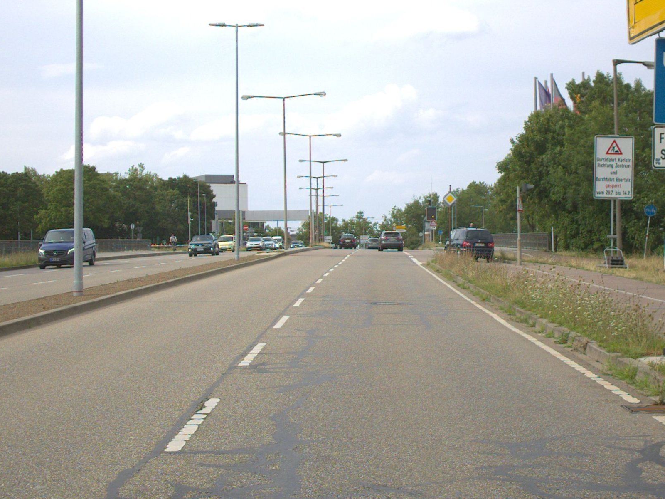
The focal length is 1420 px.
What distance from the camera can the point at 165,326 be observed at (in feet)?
69.0

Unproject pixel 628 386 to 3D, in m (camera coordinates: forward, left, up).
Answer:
(13.64, -2.84, -1.31)

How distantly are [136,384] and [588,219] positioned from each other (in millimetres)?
67666

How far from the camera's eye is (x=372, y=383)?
1348cm

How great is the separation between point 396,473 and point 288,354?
26.1 feet

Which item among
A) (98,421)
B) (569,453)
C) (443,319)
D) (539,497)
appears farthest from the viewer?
(443,319)

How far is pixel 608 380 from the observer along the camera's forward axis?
14133 mm

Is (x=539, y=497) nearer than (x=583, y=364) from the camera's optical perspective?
Yes

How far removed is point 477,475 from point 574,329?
1095cm

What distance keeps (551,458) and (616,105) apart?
6657 centimetres

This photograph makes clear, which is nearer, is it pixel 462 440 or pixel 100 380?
pixel 462 440

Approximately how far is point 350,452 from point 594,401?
11.7ft

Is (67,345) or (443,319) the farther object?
(443,319)

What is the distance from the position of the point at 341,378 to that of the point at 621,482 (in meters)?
5.67

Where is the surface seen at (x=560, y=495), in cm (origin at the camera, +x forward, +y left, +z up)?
(815, -131, -140)

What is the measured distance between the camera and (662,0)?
14.6 m

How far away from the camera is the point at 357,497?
26.0ft

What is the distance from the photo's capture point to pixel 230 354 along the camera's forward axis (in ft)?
54.6

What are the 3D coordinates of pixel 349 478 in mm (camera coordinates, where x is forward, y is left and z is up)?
(8497, -102, -1355)

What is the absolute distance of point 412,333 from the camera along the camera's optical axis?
1998cm

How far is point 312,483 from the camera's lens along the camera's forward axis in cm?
825

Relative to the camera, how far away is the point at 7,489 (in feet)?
26.7

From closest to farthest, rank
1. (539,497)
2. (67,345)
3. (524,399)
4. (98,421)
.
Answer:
(539,497) < (98,421) < (524,399) < (67,345)
